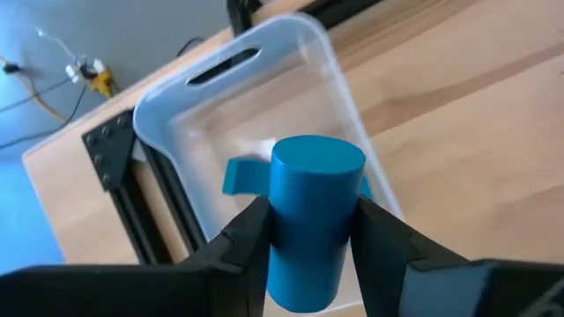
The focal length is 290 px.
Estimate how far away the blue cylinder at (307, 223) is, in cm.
9.9
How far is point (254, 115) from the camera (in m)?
0.256
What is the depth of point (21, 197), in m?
1.517
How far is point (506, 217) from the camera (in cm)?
21.8
